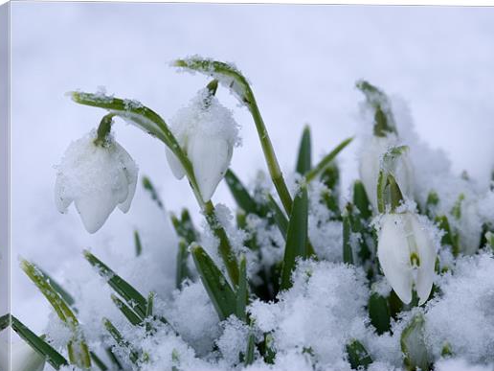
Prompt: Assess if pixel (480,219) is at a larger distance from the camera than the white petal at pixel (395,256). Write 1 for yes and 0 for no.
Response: 1

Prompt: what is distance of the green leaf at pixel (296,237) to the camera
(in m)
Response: approx. 0.356 metres

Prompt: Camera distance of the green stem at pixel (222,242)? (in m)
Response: approx. 0.357 metres

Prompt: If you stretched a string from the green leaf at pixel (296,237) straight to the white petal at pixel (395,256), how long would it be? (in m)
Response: approx. 0.038 metres

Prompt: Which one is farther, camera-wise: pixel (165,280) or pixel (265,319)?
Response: pixel (165,280)

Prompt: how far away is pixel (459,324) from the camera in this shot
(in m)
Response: approx. 0.360 metres

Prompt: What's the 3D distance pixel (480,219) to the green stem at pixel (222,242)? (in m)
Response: approx. 0.094 metres

